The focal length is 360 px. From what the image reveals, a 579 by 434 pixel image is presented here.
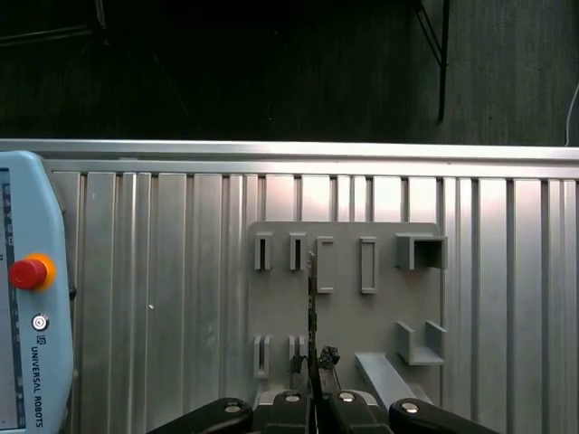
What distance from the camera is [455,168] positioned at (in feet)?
1.303

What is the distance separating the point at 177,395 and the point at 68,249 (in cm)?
19.9

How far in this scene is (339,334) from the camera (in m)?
0.385

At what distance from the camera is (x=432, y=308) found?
38.7 centimetres

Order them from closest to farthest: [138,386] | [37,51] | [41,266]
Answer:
[41,266] → [138,386] → [37,51]

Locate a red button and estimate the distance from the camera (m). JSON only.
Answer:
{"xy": [28, 272], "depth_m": 0.331}

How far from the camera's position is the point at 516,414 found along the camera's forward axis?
390 mm

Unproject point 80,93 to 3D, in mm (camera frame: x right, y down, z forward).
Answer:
(-707, -438, 1211)

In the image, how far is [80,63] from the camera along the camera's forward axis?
1.212m

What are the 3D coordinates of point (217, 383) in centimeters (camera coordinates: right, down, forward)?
(-7.7, 17.7, 38.9)

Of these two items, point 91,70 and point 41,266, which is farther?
point 91,70

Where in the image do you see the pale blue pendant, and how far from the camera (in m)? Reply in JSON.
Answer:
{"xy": [28, 362], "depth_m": 0.350}

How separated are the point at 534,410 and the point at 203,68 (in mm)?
1239

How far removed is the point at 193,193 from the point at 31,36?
1047mm

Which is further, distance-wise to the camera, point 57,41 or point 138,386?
point 57,41

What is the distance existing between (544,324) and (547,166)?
0.581 feet

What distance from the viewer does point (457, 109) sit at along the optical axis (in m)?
1.228

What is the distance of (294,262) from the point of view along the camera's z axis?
0.365 meters

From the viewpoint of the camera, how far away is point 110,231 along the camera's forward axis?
0.390 meters
